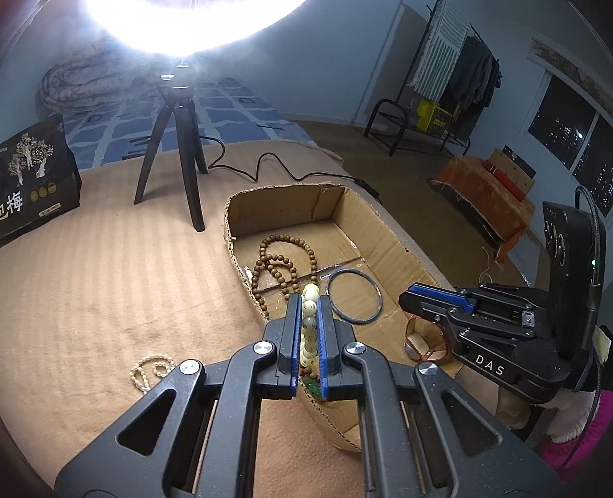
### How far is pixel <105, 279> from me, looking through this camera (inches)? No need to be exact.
Somewhere near 7 in.

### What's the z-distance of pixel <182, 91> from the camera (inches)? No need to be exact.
Around 8 in.

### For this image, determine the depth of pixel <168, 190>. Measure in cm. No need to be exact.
Looks like 31 cm.

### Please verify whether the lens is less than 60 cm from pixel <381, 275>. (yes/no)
yes

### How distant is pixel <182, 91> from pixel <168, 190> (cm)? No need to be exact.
~16 cm

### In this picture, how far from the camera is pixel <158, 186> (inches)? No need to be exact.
About 12 in.

